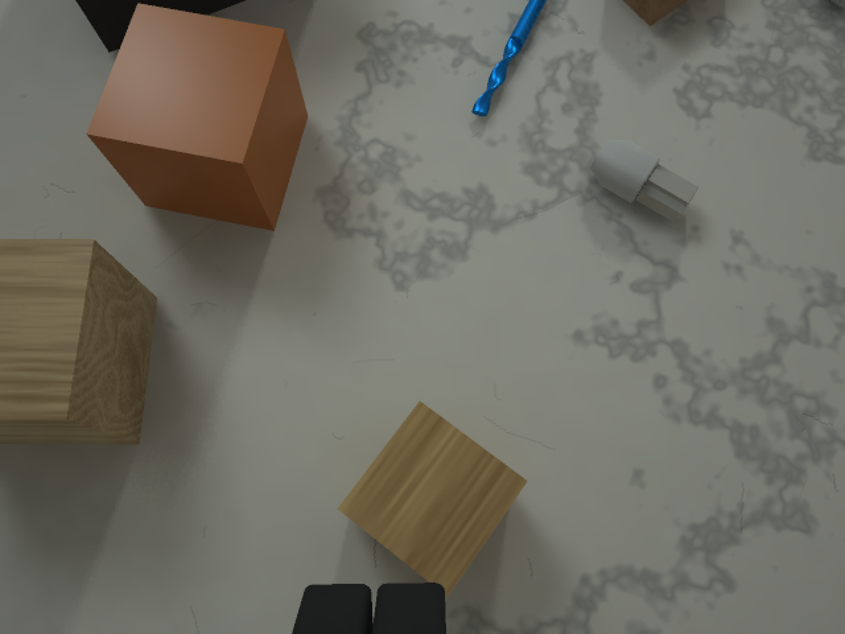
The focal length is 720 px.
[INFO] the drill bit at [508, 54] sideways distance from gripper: right: 35 millimeters
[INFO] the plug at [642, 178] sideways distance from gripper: right: 75 millimeters
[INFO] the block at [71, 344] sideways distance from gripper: left: 80 millimeters
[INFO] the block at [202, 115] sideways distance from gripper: left: 55 millimeters
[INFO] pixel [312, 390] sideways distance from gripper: left: 28 millimeters
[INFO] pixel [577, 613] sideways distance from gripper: right: 50 millimeters
